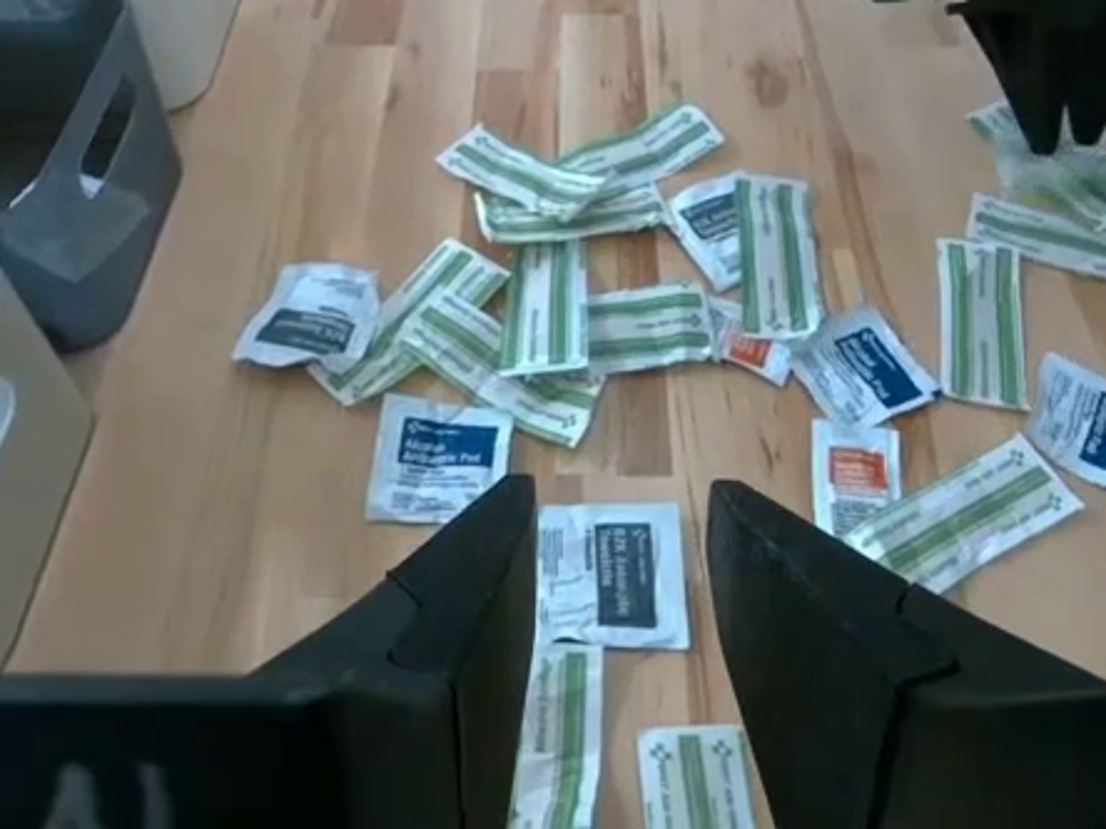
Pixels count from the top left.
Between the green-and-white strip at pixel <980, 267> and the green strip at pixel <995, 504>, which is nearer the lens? green strip
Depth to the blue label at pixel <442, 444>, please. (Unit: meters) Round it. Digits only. 0.31
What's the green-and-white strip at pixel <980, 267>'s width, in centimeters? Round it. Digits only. 3
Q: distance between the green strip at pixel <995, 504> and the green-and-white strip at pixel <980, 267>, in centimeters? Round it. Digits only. 12
